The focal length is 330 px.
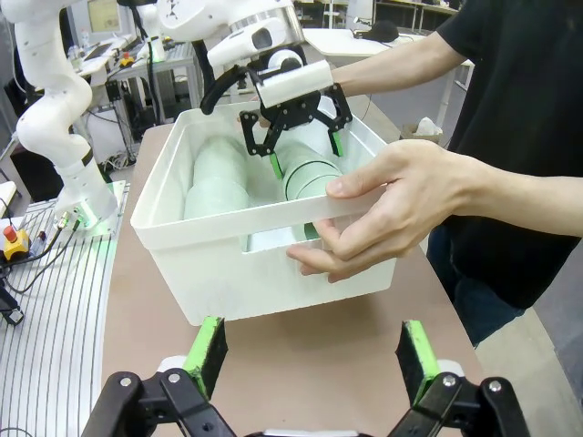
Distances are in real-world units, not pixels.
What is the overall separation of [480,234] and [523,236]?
92 millimetres

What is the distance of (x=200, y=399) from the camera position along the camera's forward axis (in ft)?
0.268

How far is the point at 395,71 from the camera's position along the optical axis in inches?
20.39

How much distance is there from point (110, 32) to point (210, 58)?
3.016m

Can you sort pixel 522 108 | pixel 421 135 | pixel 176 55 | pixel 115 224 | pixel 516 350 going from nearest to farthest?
pixel 522 108 < pixel 115 224 < pixel 516 350 < pixel 176 55 < pixel 421 135

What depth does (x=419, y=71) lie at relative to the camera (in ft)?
1.680

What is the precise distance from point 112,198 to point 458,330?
954 mm

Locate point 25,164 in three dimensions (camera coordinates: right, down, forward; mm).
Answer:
(-1834, -477, 1704)

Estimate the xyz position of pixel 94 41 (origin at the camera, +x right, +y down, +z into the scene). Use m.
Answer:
(-1.871, -1.837, 2.352)

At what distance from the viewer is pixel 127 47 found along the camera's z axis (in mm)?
2212

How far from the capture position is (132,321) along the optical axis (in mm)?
506

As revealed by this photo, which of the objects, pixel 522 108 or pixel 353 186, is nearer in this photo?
pixel 353 186

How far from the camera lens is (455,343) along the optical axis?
0.472m

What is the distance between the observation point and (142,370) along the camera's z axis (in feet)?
1.471

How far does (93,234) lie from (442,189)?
2.930ft

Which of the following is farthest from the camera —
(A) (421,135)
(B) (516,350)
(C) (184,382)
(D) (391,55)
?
(A) (421,135)

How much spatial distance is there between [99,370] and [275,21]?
0.704m

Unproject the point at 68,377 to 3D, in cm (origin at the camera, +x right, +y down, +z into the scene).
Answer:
(-48.4, 31.6, 55.2)

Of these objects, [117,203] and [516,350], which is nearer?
[117,203]

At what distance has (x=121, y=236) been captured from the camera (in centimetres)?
64.2

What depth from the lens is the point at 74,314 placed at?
658 millimetres

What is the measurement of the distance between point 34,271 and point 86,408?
0.457 metres

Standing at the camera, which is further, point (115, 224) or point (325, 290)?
point (115, 224)
